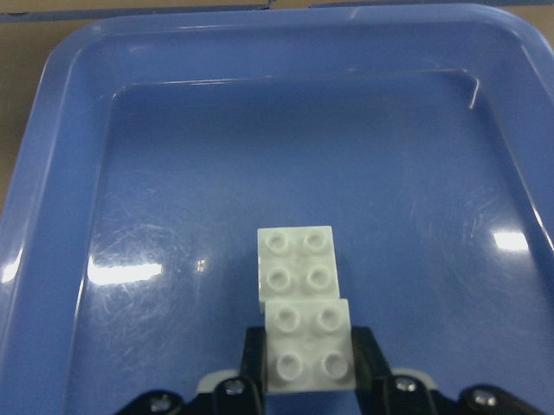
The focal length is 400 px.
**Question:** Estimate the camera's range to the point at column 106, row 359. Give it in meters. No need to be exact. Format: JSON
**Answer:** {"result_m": 0.17}

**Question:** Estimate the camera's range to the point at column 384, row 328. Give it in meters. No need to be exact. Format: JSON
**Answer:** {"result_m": 0.17}

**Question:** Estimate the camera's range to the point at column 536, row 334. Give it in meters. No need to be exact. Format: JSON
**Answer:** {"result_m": 0.17}

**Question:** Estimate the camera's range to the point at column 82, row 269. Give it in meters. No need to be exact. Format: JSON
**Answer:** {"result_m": 0.18}

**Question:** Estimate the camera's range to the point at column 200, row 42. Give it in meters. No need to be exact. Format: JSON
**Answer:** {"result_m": 0.22}

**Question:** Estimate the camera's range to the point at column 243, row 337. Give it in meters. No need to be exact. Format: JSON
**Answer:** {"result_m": 0.17}

